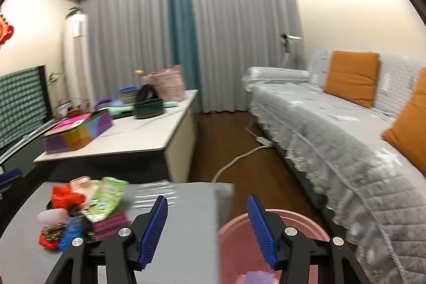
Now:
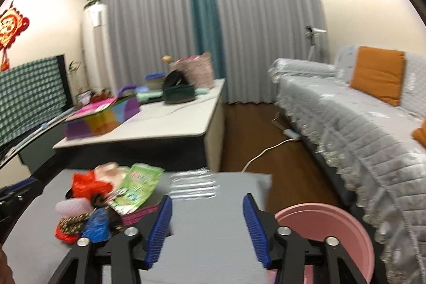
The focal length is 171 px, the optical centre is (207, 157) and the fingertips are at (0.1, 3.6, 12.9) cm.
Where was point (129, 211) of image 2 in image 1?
[100, 219]
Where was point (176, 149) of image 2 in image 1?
[141, 162]
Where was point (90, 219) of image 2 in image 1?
[66, 227]
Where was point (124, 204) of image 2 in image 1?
[95, 213]
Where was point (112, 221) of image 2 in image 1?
[85, 228]
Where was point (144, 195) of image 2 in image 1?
[112, 205]
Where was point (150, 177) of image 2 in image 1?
[117, 189]
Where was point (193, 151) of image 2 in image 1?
[155, 164]
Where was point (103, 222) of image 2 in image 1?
[77, 229]
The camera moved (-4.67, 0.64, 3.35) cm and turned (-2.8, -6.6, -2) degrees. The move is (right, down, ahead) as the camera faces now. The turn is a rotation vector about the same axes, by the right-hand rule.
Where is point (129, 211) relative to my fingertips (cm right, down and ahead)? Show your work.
Same point in image 1: (100, 219)
Lens distortion: too large to triangulate
Depth by eye ≈ 27.0 cm
Right of the camera ≈ -13.7 cm
Down from the camera ≈ 9.4 cm
Offset = (right, down, depth) − fingertips = (-13.7, 9.4, 27.0) − (0.1, 3.6, 12.9) = (-13.8, 5.8, 14.1) cm
Is that point where the fingertips would close? no
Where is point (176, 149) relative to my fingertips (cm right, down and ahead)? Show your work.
Same point in image 1: (141, 162)
Lens distortion: too large to triangulate
Depth by eye ≈ 38.1 cm
Right of the camera = (x − centre x) × depth / focal length = (176 − 207) × 38.1 / 171 = -6.9 cm
Down from the camera = (y − centre y) × depth / focal length = (149 − 157) × 38.1 / 171 = -1.8 cm
Offset = (right, down, depth) − fingertips = (-6.9, -1.8, 38.1) − (0.1, 3.6, 12.9) = (-7.0, -5.4, 25.2) cm
Is that point where the fingertips would close? no
